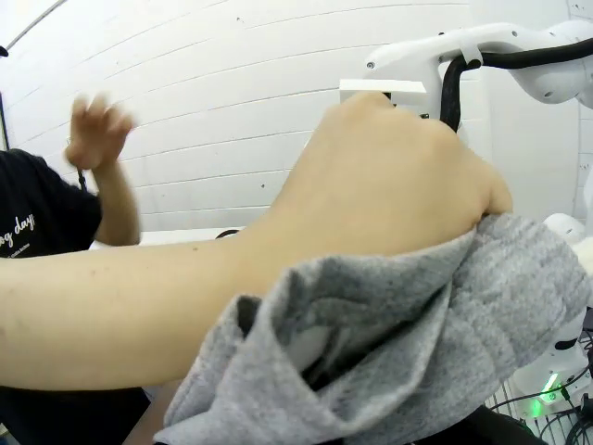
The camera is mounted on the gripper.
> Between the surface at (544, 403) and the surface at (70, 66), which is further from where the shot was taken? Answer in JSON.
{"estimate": "surface at (70, 66)"}
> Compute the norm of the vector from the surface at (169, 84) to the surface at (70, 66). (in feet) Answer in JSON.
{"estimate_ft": 3.0}
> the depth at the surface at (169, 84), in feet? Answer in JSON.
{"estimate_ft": 5.6}
